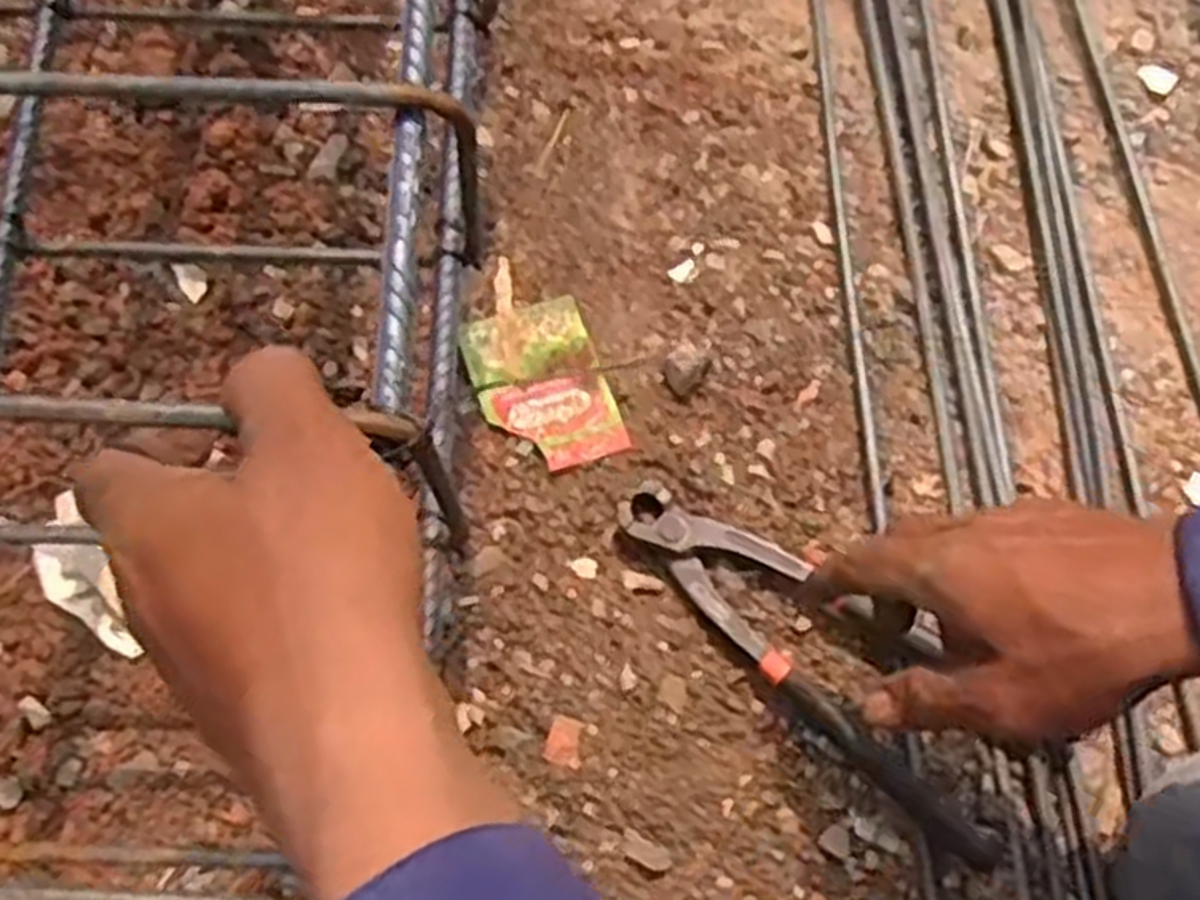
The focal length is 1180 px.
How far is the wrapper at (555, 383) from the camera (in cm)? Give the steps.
Edges: (516, 307), (577, 466)
Actual span ~ 8.7 cm
Span in the image = sqrt((577 - 516)**2 + (466 - 307)**2) = 170 px
Distance = focal length * actual span / span in the image = 1180 * 8.7 / 170 = 60.4 cm
